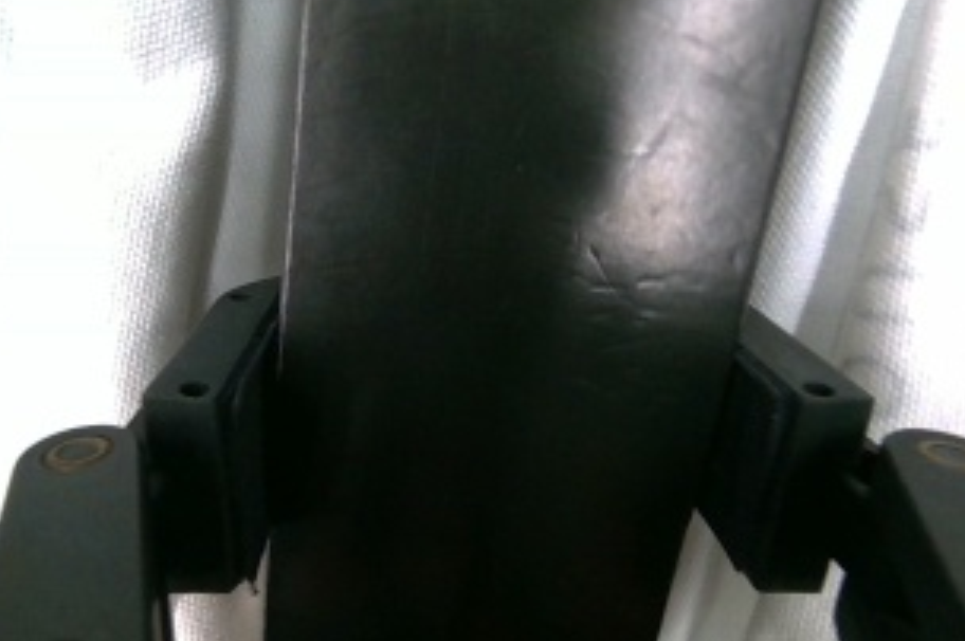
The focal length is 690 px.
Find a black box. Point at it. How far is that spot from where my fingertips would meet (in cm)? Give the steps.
Where the fingertips would meet: pixel (492, 342), depth ≈ 11.2 cm
Black box: pixel (522, 268), depth ≈ 7.2 cm
Forward = object depth - fingertip depth = 7.2 - 11.2 = -4.0 cm
Right of the fingertips ≈ 0.0 cm
Down from the fingertips ≈ -0.8 cm
Total distance = √(forward² + right² + down²) = √((-4.0)² + 0.0² + (-0.8)²) = 4.1 cm
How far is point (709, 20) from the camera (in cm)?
6.4
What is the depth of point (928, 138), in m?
0.087
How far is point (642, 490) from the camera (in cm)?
7.8
